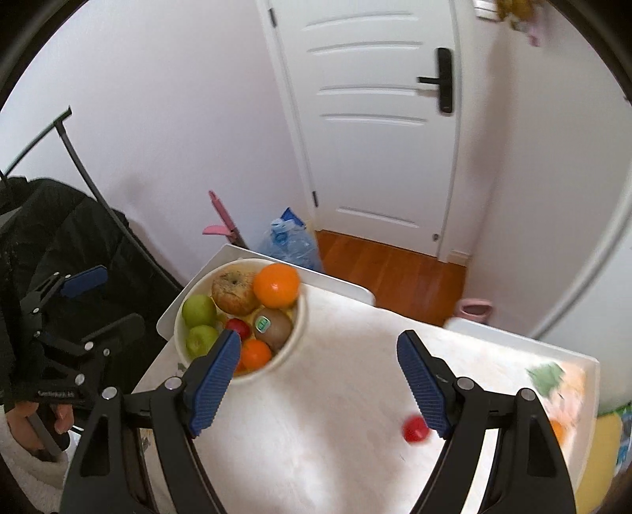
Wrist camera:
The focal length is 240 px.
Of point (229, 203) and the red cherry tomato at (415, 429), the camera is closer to the red cherry tomato at (415, 429).
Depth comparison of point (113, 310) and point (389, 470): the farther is point (113, 310).
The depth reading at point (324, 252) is 1475 mm.
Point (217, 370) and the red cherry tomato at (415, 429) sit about 213 mm from each other.
